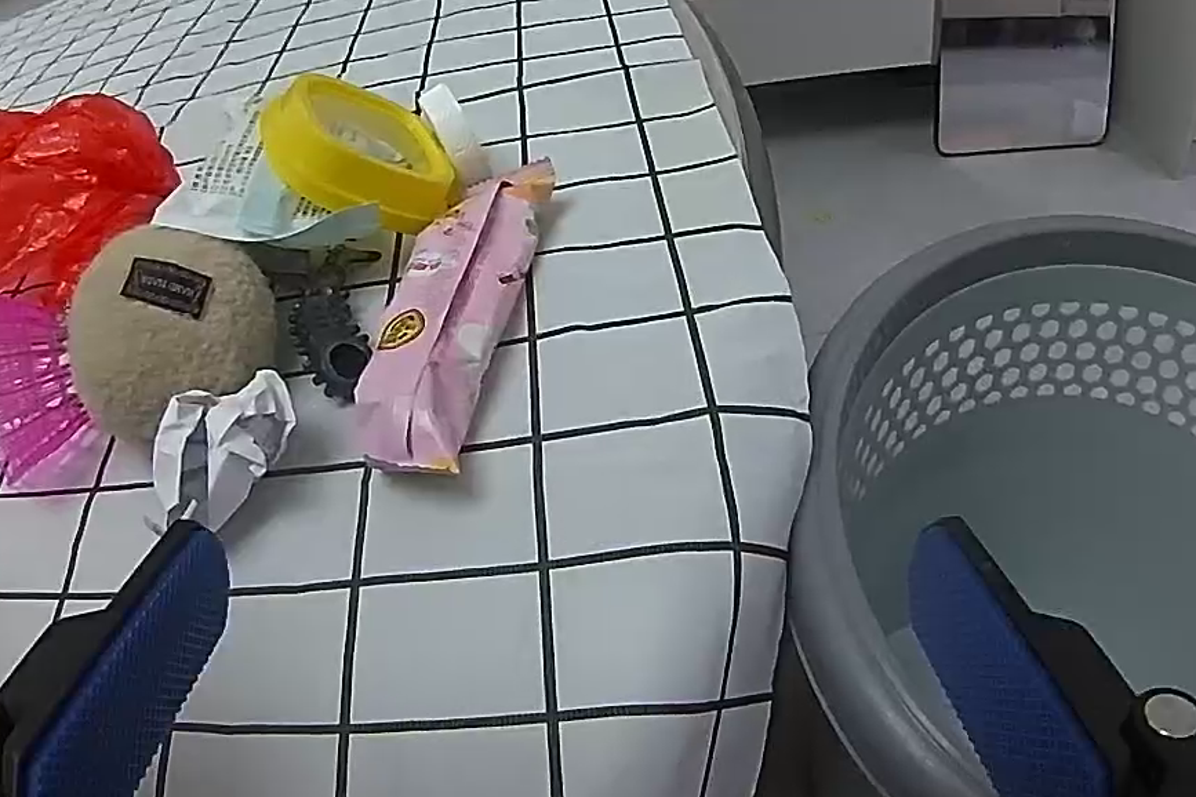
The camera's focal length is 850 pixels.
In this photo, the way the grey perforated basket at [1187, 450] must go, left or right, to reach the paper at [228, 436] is left.
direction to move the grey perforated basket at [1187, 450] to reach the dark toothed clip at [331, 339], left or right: left
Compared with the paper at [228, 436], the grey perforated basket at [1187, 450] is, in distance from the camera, farther.
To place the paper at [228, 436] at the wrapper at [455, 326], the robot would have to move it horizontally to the right in the image.
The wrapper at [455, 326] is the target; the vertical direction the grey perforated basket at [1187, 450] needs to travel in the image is up.
